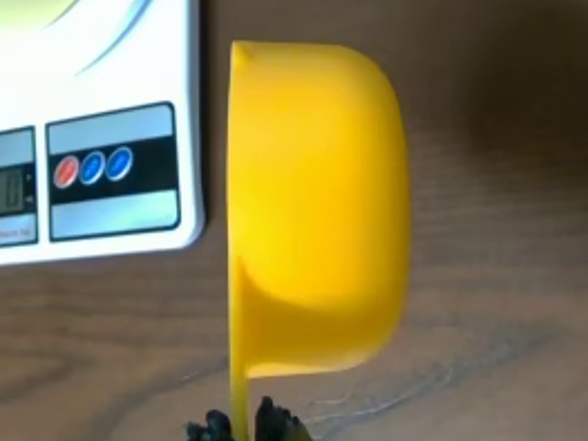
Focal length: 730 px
What's the end-to-end length of the yellow scoop @ (316, 173)? Use centimeters. Round it. Just the number.

5

